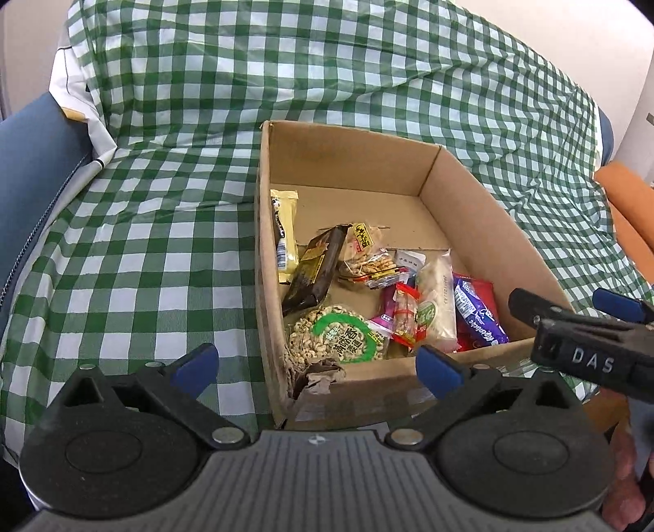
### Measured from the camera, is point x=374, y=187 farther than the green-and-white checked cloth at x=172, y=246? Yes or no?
Yes

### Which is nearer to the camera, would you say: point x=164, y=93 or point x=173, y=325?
Point x=173, y=325

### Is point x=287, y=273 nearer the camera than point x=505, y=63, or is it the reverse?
Point x=287, y=273

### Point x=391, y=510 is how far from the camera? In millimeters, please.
39 mm

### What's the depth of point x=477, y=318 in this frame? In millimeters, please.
278 mm

